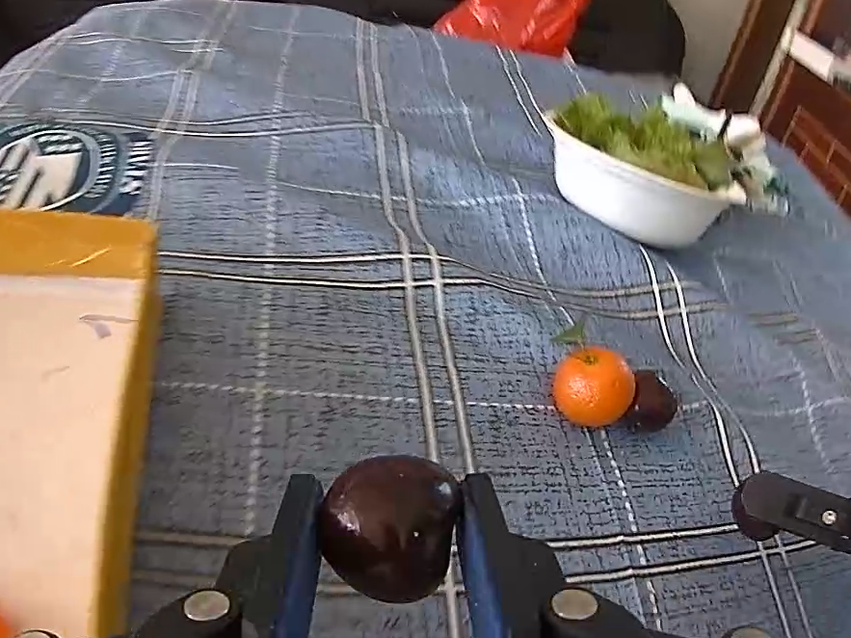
[request] Where should a robot be, left or right of the orange located at (594,381), to push it away from the side edge of the picture it's nearest?
[reply] right
[request] After turning the image 90 degrees clockwise, is the plum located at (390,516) below or above the orange located at (594,381)?
[reply] above
[request] In a depth image where larger numbers mean farther from the camera, which would have the smaller value, the plum or the orange located at (594,381)?
[reply] the plum
[request] In top-left-origin pixel coordinates, would checking whether the y of the orange located at (594,381) exceeds the y of the plum return true?
[reply] no
